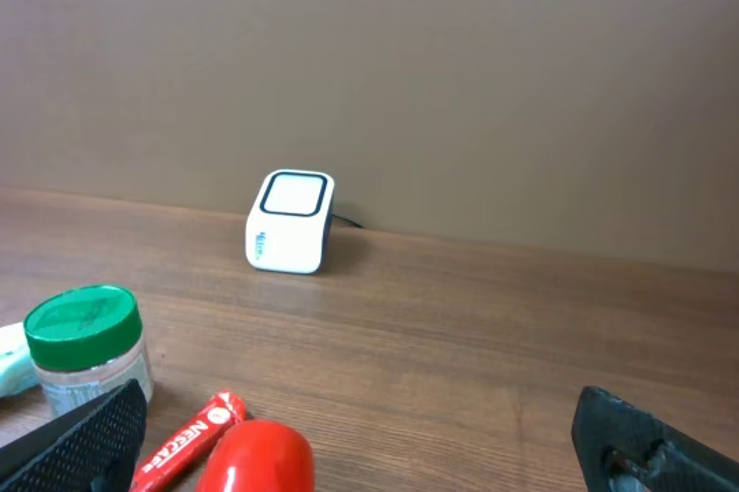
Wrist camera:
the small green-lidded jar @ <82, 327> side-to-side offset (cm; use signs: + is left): +17.4
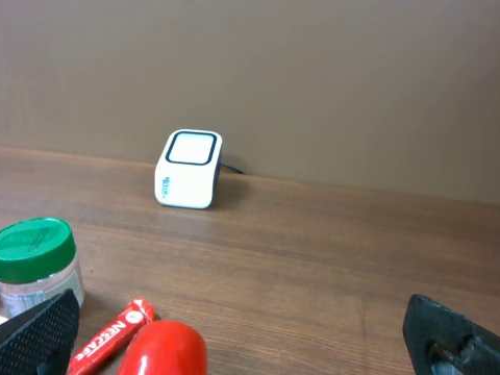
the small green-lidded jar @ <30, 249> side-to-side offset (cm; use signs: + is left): +17.4
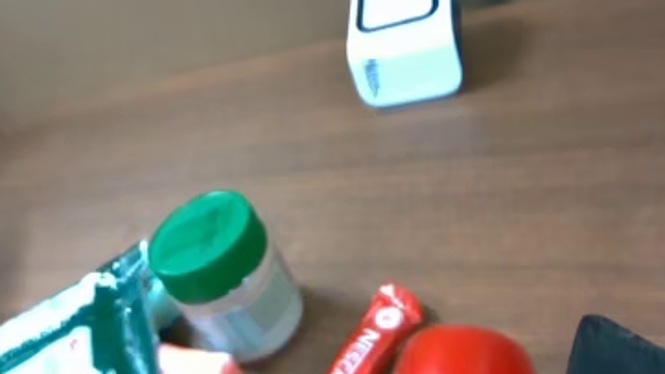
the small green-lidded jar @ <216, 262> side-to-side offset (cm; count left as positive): +3.5
